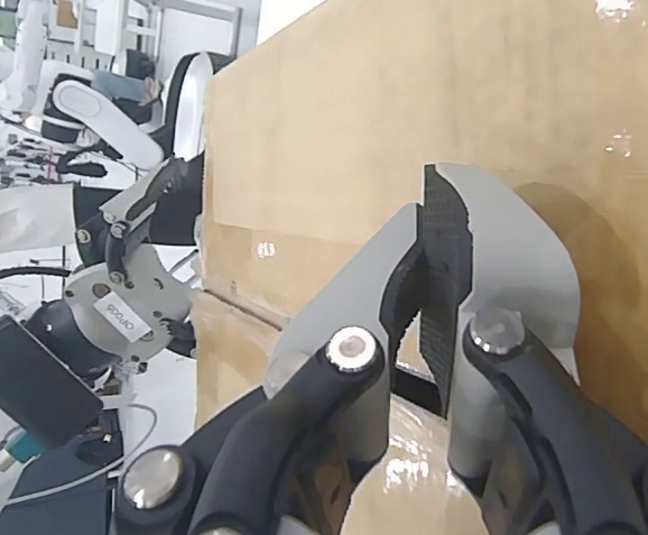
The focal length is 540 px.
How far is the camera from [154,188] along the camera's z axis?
15.29 inches

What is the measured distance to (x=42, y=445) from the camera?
30.3cm

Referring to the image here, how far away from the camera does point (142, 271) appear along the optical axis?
15.37 inches

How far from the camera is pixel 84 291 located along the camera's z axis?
1.238 feet

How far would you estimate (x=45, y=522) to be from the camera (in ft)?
14.765

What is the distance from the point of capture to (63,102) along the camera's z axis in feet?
7.151

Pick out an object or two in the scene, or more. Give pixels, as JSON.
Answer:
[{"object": "box", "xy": [586, 105]}]

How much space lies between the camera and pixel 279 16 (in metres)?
0.668
